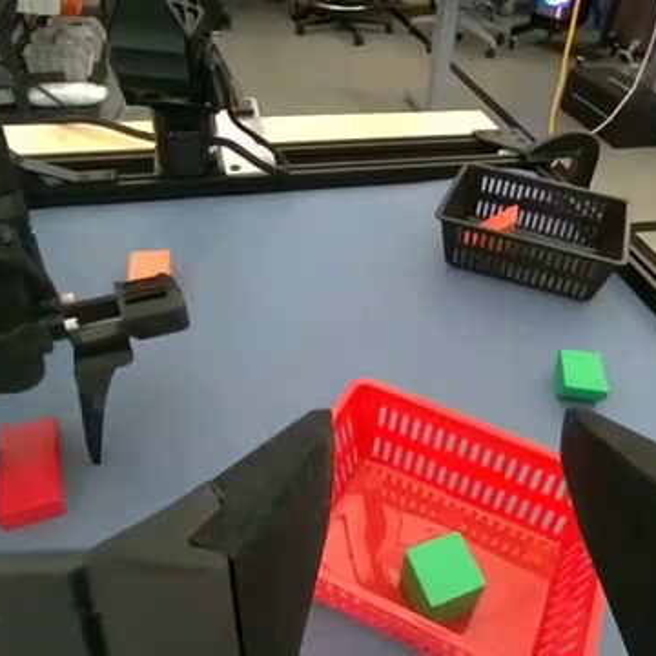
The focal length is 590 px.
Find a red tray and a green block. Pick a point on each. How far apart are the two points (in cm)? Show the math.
Red tray: at (438, 474), depth ≈ 33.7 cm
Green block: at (443, 580), depth ≈ 27.2 cm
Gap across the image ≈ 3.3 cm
Depth gap = 33.7 − 27.2 = 6.5 cm
Straight-line distance = √(gap across the image² + depth gap²) = √(3.3² + 6.5²) = 7.3 cm
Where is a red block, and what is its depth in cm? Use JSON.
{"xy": [30, 476], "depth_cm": 31.2}
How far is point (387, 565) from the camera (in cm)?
30.6
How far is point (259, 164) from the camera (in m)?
0.571
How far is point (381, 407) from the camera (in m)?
0.332
